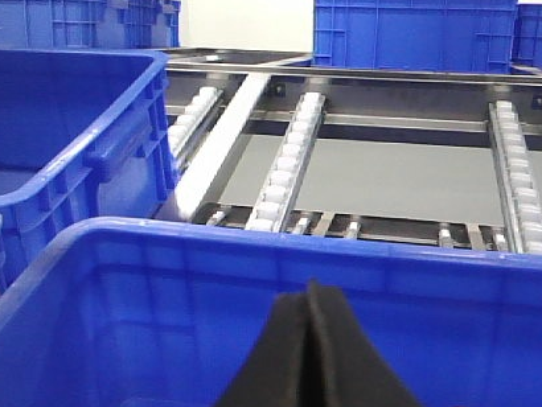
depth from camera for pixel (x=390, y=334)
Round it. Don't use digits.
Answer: Seventeen inches
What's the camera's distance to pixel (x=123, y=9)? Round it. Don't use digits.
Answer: Sixty-six inches
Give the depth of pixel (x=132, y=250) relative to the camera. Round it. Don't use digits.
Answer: Eighteen inches
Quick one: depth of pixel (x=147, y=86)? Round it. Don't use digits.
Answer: Twenty-six inches
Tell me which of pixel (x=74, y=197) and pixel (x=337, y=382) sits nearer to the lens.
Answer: Pixel (x=337, y=382)
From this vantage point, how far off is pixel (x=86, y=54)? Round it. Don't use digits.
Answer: Twenty-nine inches
